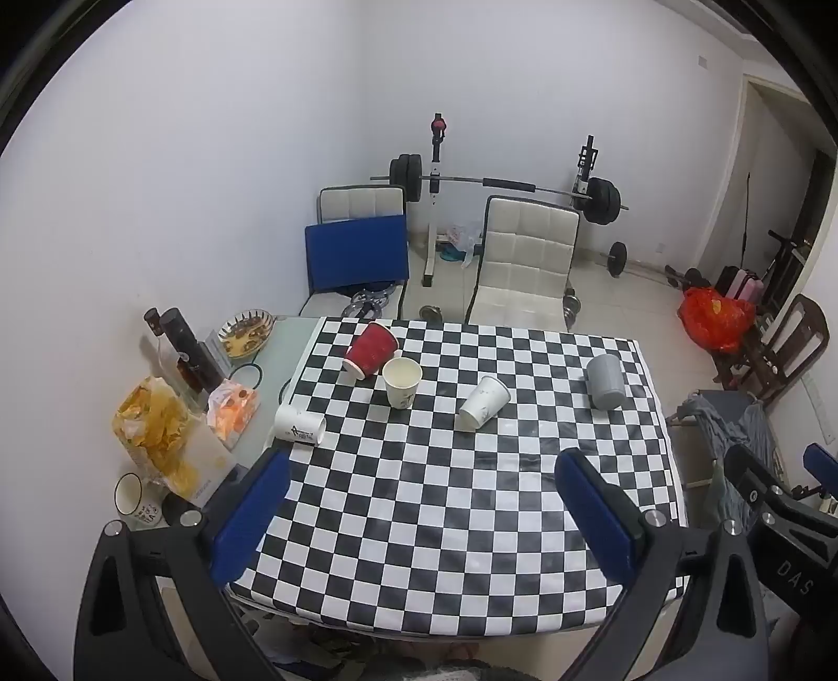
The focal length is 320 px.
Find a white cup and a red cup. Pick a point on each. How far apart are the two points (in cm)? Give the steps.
White cup: pixel (490, 396), depth ~ 60.1 cm
Red cup: pixel (373, 348), depth ~ 68.5 cm
Gap in the image plane ~ 25.1 cm
Depth gap = 68.5 - 60.1 = 8.4 cm
Total distance = sqrt(gap in the image plane**2 + depth gap**2) = sqrt(25.1**2 + 8.4**2) = 26.5 cm
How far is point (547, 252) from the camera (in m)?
1.253
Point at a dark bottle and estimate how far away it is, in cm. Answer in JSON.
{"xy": [202, 365], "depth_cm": 57.4}
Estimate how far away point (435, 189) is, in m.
1.913
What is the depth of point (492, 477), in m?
0.554
